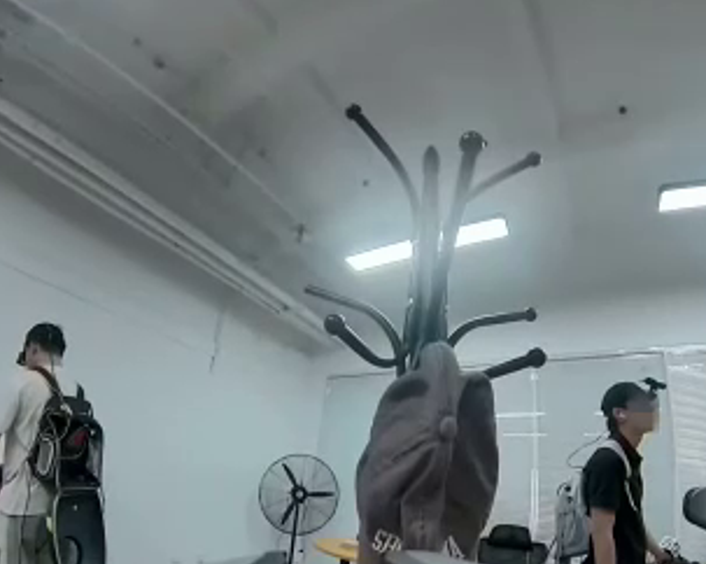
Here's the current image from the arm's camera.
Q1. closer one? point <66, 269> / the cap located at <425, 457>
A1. The cap located at <425, 457>.

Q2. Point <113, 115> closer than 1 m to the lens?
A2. No.

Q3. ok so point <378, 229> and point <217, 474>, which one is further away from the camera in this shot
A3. Point <378, 229>.

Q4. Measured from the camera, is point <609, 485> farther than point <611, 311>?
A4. No.

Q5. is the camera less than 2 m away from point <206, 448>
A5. No.

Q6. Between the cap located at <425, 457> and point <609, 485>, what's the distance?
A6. Around 1.30 m.

